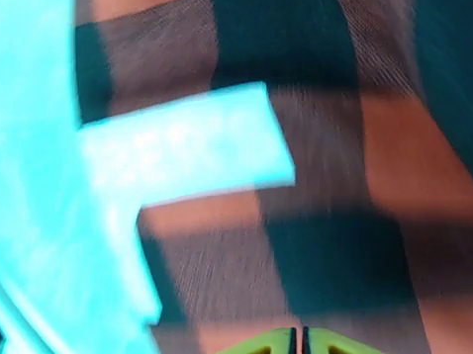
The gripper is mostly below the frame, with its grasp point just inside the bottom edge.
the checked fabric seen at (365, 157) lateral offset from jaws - 0.015 m right
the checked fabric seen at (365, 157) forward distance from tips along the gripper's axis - 0.036 m
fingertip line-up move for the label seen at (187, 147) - 0.035 m left, 0.026 m up
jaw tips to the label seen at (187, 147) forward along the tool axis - 0.049 m
